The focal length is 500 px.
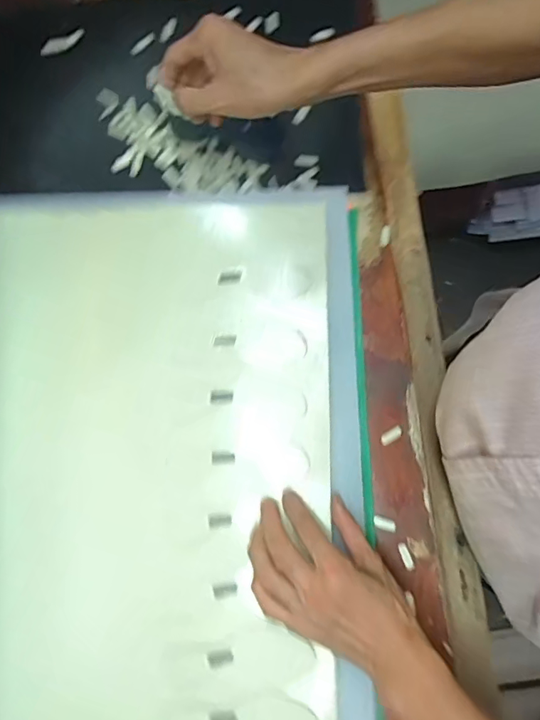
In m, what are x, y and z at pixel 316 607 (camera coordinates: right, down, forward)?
(0.036, 0.194, 0.392)

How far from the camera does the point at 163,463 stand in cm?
46.6

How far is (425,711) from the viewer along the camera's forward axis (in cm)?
36.6

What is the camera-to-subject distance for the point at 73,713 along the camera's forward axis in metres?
0.432

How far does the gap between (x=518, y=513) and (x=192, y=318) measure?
32.7cm

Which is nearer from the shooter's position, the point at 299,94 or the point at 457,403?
the point at 457,403

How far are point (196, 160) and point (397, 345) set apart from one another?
12.33 inches

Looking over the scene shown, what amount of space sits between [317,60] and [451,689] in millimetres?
492

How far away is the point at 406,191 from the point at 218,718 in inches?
21.26

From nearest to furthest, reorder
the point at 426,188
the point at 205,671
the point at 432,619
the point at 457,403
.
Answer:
1. the point at 457,403
2. the point at 205,671
3. the point at 432,619
4. the point at 426,188

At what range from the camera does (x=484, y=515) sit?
1.204ft

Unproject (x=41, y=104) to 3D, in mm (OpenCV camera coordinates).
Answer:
(-283, -317, 607)

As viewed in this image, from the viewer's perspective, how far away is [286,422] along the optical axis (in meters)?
0.473

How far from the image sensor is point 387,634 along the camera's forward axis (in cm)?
38.9

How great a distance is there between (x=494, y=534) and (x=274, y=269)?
303mm

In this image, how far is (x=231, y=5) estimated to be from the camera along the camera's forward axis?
61.9cm

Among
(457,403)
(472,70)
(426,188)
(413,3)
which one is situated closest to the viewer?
(457,403)

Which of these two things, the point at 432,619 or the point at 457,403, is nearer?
the point at 457,403

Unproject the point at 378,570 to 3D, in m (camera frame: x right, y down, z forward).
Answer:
(0.090, 0.175, 0.415)

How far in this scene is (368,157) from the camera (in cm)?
56.9

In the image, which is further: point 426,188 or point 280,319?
point 426,188

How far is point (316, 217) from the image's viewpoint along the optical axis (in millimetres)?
517

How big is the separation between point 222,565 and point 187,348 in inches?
8.12
